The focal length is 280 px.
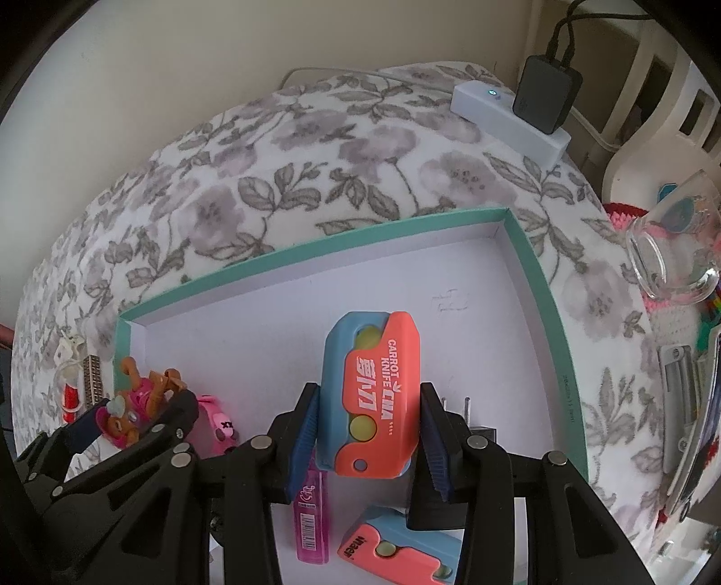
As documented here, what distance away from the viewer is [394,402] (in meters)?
0.102

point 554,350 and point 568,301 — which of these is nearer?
point 554,350

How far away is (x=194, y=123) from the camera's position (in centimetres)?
28.0

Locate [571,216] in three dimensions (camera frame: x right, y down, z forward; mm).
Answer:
(166, -81, 167)

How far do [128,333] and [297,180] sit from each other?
0.188 meters

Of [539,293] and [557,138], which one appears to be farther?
[557,138]

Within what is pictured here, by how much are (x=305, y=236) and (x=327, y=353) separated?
104 mm

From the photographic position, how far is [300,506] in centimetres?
12.4

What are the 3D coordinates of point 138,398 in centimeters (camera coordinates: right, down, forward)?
(-13.4, 4.8, 11.7)

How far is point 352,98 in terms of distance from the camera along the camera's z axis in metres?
0.232

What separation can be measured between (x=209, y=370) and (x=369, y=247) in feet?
0.434

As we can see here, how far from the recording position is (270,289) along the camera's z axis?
17.3 centimetres

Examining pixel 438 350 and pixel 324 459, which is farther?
pixel 438 350

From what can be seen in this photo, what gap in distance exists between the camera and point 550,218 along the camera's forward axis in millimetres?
168

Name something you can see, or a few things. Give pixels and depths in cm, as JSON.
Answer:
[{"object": "pink case", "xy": [311, 518], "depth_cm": 12.1}, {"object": "blue-and-orange toy knife", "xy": [372, 396], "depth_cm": 10.3}]

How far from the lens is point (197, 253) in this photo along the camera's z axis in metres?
0.196

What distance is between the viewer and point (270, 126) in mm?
233

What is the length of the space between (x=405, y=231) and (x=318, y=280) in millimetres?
61
